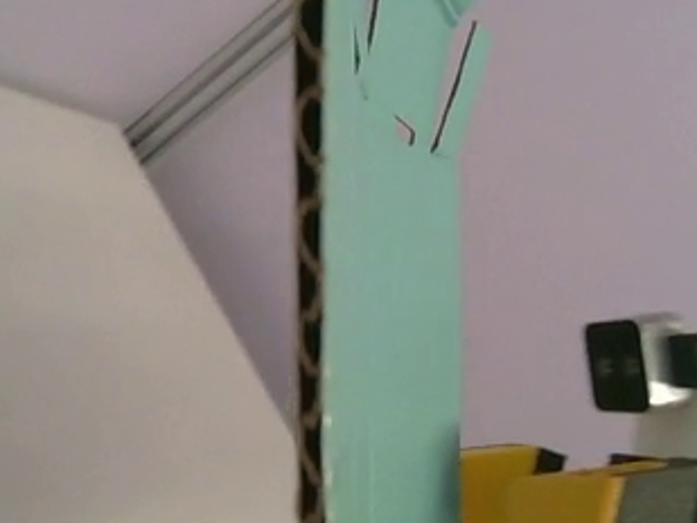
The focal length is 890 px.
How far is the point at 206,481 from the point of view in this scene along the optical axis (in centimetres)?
64.5

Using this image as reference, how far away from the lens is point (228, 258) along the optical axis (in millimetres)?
927

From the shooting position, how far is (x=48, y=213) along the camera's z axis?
0.688 meters

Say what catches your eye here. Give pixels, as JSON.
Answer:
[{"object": "card", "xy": [389, 325]}]

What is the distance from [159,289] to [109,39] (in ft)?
0.736

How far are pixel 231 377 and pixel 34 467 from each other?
0.933 feet

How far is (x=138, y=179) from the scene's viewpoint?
2.837 ft

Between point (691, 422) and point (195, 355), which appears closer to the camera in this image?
point (691, 422)

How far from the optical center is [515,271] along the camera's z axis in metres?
0.829

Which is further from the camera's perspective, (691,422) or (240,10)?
(240,10)

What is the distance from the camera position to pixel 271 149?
0.910 metres

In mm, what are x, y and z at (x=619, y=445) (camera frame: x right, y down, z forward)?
(244, 166, 794)

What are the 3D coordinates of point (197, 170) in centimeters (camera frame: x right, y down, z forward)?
(-15.9, -9.5, 93.2)

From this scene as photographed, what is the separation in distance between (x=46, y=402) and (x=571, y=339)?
0.478 meters

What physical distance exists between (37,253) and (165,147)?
0.322 metres

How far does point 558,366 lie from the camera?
821 mm

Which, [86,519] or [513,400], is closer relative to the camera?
[86,519]

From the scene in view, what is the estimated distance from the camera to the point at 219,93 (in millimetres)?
909
